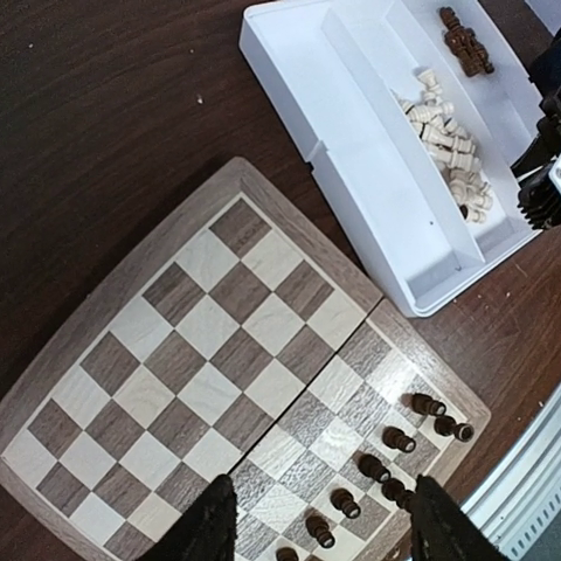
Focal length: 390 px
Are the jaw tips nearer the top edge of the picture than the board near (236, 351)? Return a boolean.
false
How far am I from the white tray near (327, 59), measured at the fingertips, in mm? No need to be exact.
337
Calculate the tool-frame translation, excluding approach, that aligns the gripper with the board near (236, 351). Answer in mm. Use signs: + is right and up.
-56, -48
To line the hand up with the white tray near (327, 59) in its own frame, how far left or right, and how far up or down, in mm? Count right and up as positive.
1, 148
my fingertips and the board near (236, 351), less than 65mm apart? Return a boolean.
false
